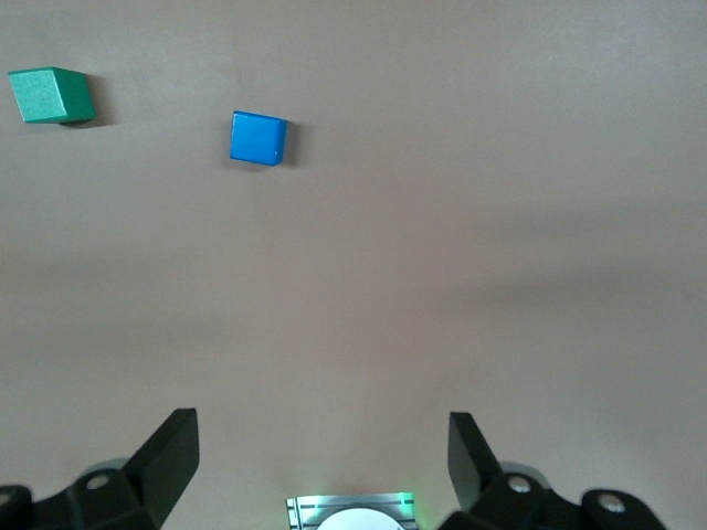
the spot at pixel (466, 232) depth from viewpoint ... 52 cm
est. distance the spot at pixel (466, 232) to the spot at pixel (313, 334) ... 24 cm
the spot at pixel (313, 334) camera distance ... 57 cm
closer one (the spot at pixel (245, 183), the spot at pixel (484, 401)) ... the spot at pixel (245, 183)
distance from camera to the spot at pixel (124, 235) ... 53 cm
